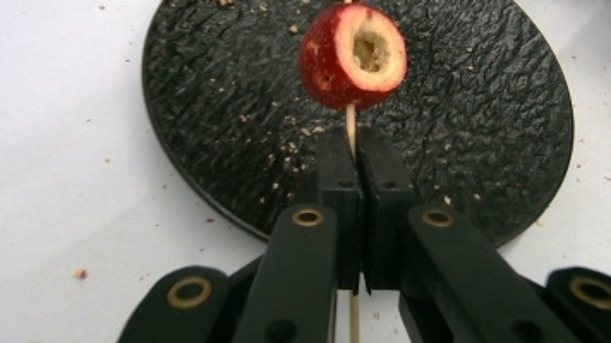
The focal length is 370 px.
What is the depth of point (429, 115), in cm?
18.5
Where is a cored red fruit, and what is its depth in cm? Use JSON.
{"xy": [350, 59], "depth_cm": 9.0}
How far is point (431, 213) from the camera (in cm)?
7.2
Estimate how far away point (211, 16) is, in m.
0.19
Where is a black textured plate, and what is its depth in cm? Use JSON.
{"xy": [474, 119], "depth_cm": 18.5}
